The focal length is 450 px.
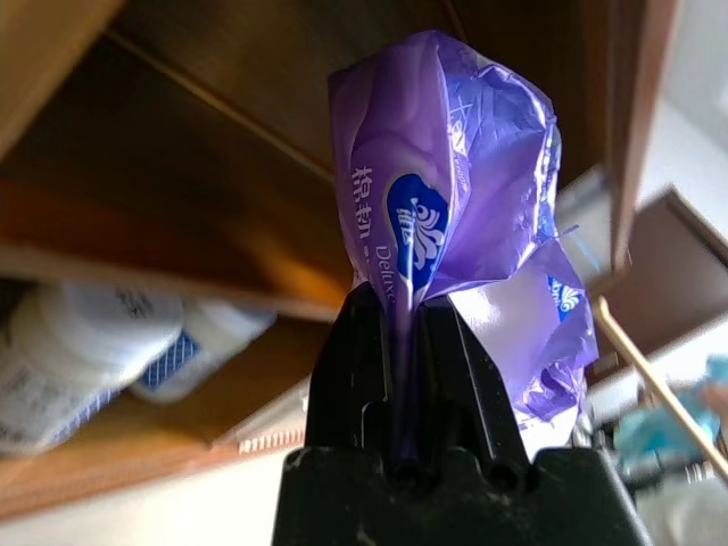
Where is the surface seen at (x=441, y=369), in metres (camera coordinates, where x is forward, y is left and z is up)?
(0.075, -0.013, -0.016)

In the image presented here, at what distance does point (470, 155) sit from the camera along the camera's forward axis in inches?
4.26

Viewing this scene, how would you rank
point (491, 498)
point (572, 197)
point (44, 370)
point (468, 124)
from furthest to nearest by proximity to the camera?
1. point (572, 197)
2. point (44, 370)
3. point (468, 124)
4. point (491, 498)

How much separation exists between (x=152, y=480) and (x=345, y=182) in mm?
234

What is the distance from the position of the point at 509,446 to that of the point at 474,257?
0.05 m

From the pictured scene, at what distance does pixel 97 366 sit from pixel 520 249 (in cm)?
17.1

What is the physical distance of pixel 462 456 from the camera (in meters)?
0.06

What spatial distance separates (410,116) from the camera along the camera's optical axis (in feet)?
0.32

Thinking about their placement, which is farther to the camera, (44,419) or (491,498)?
(44,419)

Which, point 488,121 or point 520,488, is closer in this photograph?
point 520,488

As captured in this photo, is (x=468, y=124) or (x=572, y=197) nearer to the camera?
(x=468, y=124)

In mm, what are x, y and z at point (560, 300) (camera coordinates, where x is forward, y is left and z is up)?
(140, -62, -8)

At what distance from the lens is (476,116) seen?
0.11 m

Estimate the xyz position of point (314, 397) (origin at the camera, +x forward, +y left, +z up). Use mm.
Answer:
(74, 8, -20)

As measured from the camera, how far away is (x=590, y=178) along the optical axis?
21.9 cm

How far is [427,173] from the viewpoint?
0.309ft

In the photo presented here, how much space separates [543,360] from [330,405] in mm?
87

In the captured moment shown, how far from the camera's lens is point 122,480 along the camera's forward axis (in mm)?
235

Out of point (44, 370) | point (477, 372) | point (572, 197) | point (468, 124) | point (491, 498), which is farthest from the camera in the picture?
point (572, 197)

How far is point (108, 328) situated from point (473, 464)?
0.16 m

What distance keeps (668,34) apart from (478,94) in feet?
0.28

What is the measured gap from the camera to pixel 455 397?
7.1cm

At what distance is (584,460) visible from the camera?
6.0 centimetres
